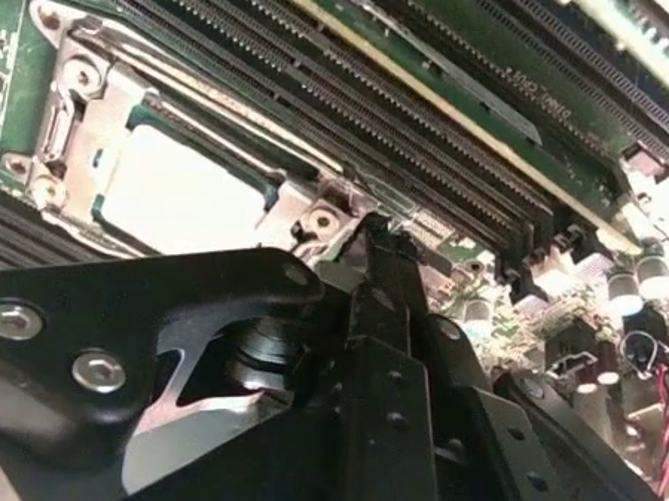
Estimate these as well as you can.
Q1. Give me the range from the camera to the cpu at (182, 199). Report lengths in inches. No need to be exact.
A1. 6 in.

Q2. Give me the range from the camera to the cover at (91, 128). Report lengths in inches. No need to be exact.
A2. 6 in.

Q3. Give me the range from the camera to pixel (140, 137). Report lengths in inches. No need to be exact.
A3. 6 in.

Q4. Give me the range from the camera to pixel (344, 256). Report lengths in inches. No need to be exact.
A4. 6 in.

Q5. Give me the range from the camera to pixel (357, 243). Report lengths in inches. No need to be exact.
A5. 6 in.

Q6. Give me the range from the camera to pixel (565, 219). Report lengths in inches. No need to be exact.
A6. 5 in.

